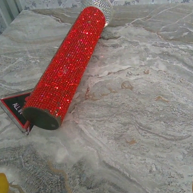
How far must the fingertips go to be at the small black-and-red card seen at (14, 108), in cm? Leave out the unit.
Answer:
15.1
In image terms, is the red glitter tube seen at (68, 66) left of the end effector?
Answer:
yes
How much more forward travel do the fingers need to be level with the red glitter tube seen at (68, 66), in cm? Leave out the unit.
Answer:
13.0
